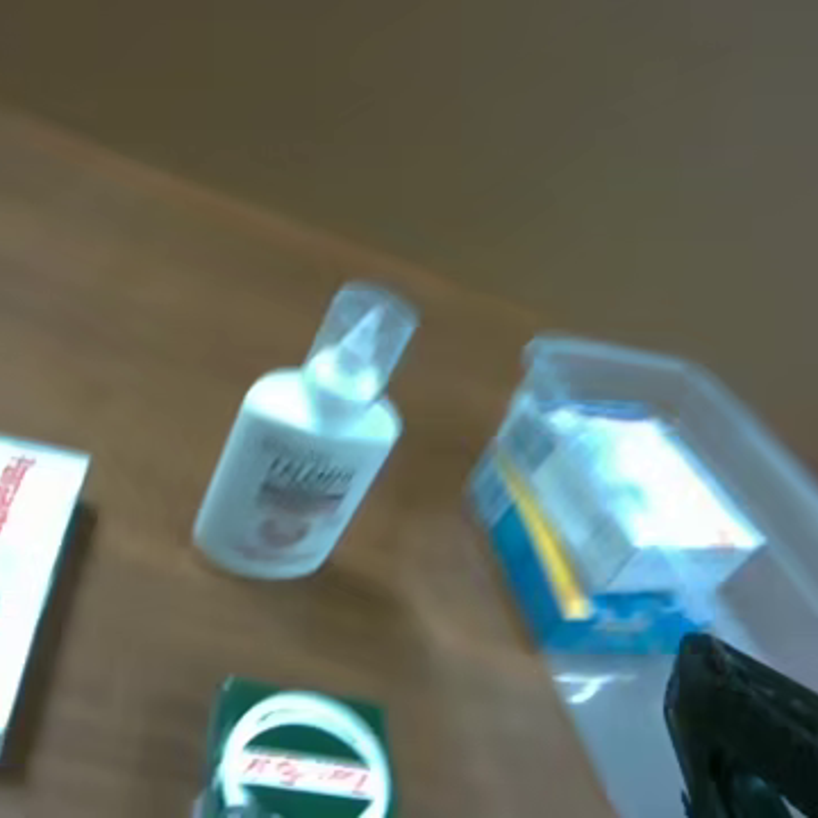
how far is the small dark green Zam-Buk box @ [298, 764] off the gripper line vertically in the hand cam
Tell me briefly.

I'd say 0.141 m down.

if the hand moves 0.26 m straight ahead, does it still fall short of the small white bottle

No

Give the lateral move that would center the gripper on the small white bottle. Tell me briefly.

Close to 0.001 m to the right.

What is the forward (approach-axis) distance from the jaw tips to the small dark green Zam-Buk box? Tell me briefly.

The small dark green Zam-Buk box is 0.097 m ahead.

